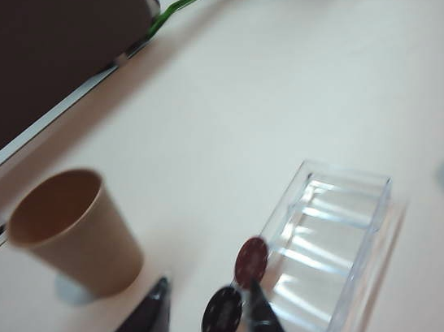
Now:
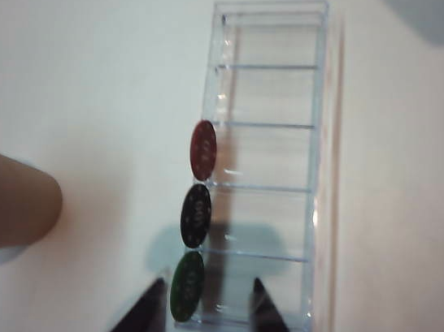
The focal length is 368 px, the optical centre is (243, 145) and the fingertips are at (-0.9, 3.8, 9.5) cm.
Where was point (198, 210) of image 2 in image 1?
[225, 313]
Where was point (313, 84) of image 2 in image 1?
[363, 242]
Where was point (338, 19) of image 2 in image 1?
[403, 202]
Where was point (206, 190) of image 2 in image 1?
[240, 299]
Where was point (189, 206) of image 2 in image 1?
[218, 299]
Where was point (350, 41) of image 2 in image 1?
[406, 219]
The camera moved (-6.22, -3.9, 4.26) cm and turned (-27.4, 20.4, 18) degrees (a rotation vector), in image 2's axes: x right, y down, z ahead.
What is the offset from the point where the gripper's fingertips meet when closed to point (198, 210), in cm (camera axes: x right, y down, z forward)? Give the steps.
In image 1: (225, 313)
Lens distortion: small
Corrected for the turn = (225, 313) rotated by (27.4, -20.4, -18) degrees = (119, 150)
Shift in x = 119 - 198 = -79 px
Pixels from centre = 119 - 243 = -124 px
Depth = (focal length * move right - pixels from centre * move ahead) / shift = (368 * (-6.22) - (-124) * 4.26) / (-79) = (-2288.96 - (-528.24)) / (-79) = -1760.72 / (-79) = 22.3 cm
Right of the camera = (x - centre x) * depth / focal length = (198 - 243) * 22.3 / 368 = -2.7 cm
Down from the camera = (y - centre y) * depth / focal length = (210 - 145) * 22.3 / 368 = 3.9 cm
From the fingertips = (right, down, depth) - fingertips = (-2.7, 3.9, 22.3) - (-0.9, 3.8, 9.5) = (-1.8, 0.1, 12.8) cm
Would closing now pinch that exact spot? no
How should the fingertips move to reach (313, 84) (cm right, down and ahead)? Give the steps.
In image 1: (363, 242)
Lens distortion: small
Corrected for the turn = (363, 242) rotated by (27.4, -20.4, -18) degrees = (223, 43)
Shift in x = 223 - 313 = -90 px
Pixels from centre = 223 - 243 = -20 px
Depth = (focal length * move right - pixels from centre * move ahead) / shift = (368 * (-6.22) - (-20) * 4.26) / (-90) = (-2288.96 - (-85.2)) / (-90) = -2203.76 / (-90) = 24.5 cm
Right of the camera = (x - centre x) * depth / focal length = (313 - 243) * 24.5 / 368 = 4.7 cm
Down from the camera = (y - centre y) * depth / focal length = (84 - 145) * 24.5 / 368 = -4.1 cm
From the fingertips = (right, down, depth) - fingertips = (4.7, -4.1, 24.5) - (-0.9, 3.8, 9.5) = (5.6, -7.9, 15.0) cm
Would closing now pinch that exact spot? no
